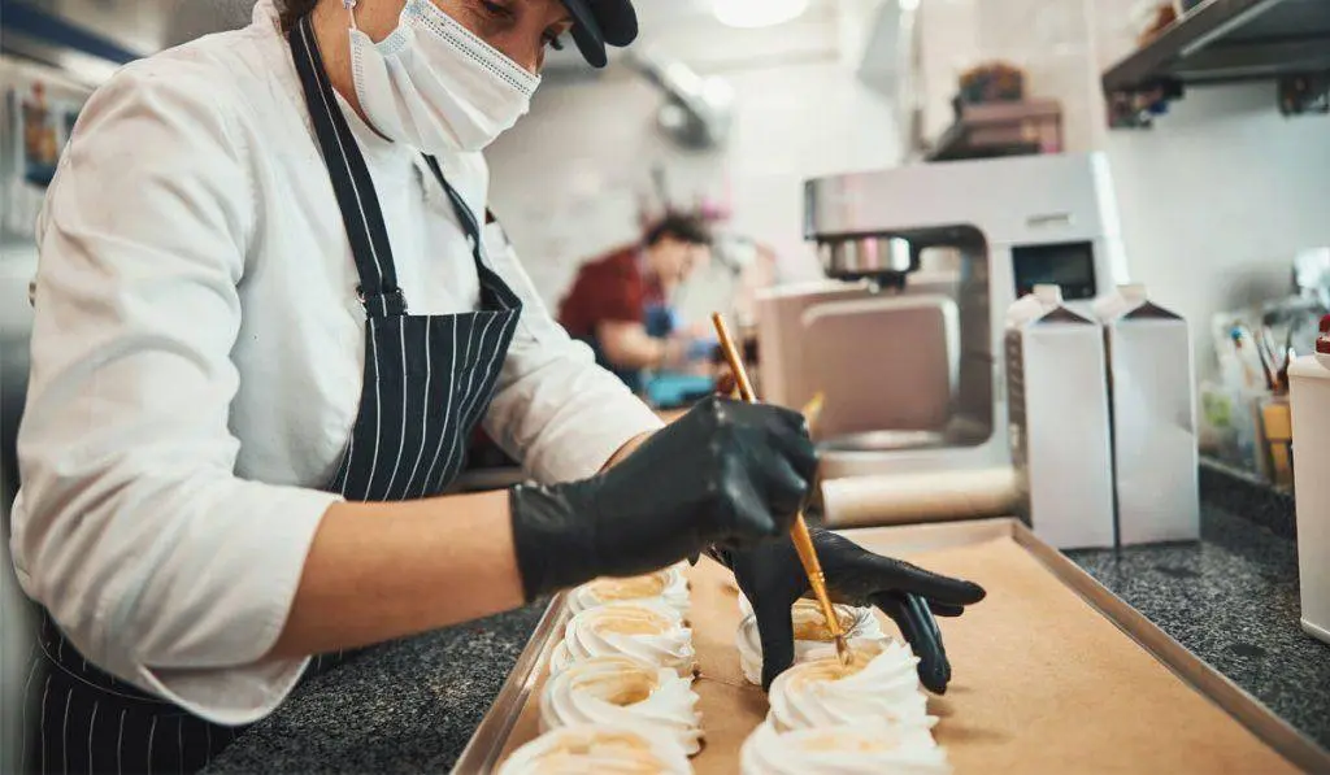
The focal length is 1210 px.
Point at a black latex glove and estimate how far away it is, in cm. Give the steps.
Location: (669, 497)
Endpoints: (517, 556), (811, 444)
Span in the image = sqrt((811 - 517)**2 + (556 - 444)**2) = 315 px
Actual span ~ 15.5 cm
Depth = focal length * actual span / span in the image = 1210 * 15.5 / 315 = 59.5 cm
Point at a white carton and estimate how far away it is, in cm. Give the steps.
Location: (1059, 422)
Endpoints: (1043, 286), (1074, 547)
Span in the image = sqrt((1074 - 1043)**2 + (547 - 286)**2) = 263 px
Actual span ~ 22.3 cm
Depth = focal length * actual span / span in the image = 1210 * 22.3 / 263 = 102.6 cm
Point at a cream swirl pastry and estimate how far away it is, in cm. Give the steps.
Location: (622, 699)
Endpoints: (546, 687), (696, 709)
Span in the image = sqrt((696 - 546)**2 + (709 - 687)**2) = 152 px
Actual span ~ 8.8 cm
Depth = focal length * actual span / span in the image = 1210 * 8.8 / 152 = 70.1 cm
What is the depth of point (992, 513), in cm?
110.2
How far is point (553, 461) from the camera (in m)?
0.926
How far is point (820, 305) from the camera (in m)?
1.522
